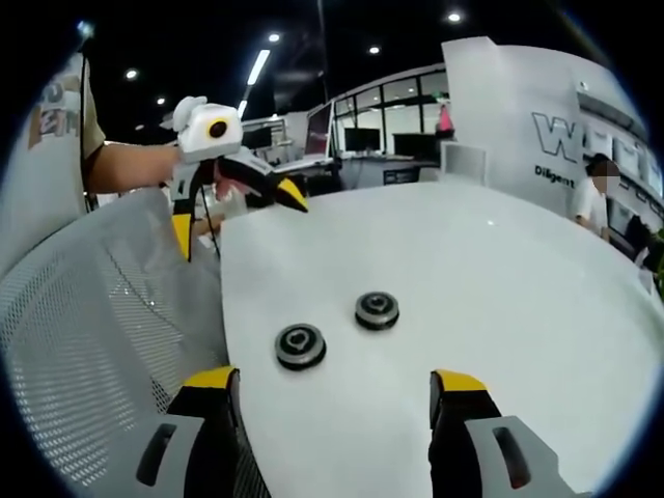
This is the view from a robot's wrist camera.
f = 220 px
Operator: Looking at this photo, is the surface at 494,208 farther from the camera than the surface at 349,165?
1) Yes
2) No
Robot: 2)
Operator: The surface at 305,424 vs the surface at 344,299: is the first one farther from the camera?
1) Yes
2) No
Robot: 2)
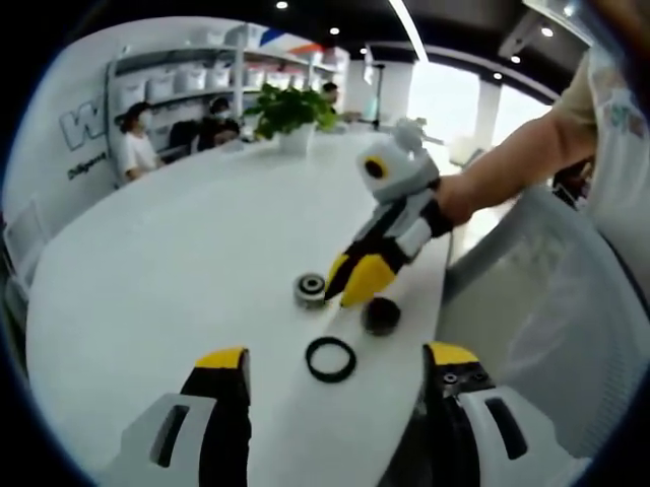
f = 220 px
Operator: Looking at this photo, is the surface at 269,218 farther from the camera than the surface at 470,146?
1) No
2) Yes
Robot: 1)
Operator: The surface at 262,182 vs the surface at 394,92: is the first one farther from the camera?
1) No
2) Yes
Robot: 1)
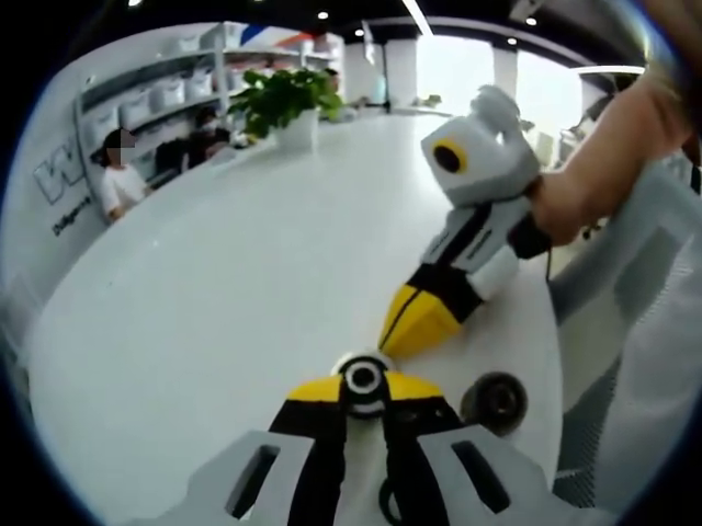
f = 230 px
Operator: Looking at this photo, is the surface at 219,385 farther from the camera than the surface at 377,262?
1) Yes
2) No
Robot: 2)
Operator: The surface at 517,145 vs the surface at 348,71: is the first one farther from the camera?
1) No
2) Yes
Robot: 1)
